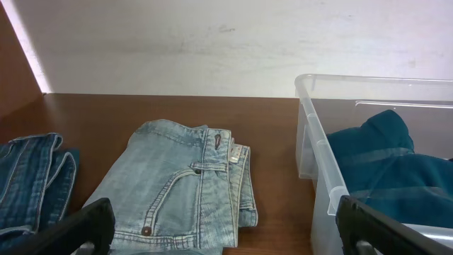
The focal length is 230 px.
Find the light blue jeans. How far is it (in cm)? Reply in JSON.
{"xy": [173, 185], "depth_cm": 29.7}
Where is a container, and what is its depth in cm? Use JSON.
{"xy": [342, 99], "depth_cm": 35.9}
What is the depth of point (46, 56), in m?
0.615
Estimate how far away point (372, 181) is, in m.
0.247
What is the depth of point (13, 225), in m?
0.232
